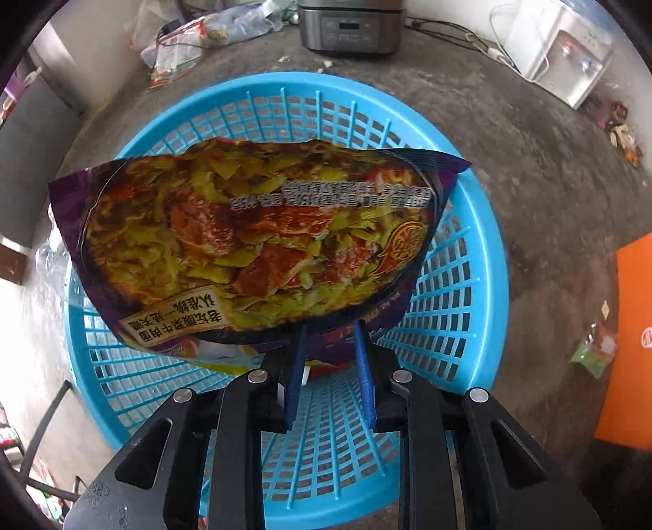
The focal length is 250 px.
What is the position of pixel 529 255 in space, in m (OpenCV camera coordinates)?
(0.299, -0.019, 0.293)

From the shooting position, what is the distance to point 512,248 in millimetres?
298

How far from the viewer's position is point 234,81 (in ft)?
0.433

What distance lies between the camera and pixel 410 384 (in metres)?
0.064

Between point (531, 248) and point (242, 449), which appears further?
point (531, 248)

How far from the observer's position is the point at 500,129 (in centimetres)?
36.3

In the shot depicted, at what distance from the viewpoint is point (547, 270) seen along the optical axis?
285mm

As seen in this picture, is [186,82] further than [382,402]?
Yes

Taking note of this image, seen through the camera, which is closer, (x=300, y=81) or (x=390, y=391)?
(x=390, y=391)

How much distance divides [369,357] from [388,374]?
12 millimetres

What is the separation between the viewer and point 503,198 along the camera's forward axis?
320 mm

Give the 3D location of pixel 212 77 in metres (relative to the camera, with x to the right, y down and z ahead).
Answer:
(-0.303, -0.482, 0.440)

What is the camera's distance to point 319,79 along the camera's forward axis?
0.410 ft

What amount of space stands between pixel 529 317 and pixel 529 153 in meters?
0.336

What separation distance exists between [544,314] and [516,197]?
19.4 centimetres

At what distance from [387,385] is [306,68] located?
59.5 cm

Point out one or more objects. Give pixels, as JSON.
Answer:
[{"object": "green wrapper", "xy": [595, 351]}, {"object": "orange board", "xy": [632, 338]}, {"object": "basket", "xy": [481, 253]}, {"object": "purple instant-noodle packet", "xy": [253, 237]}]

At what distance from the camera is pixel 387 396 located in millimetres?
64
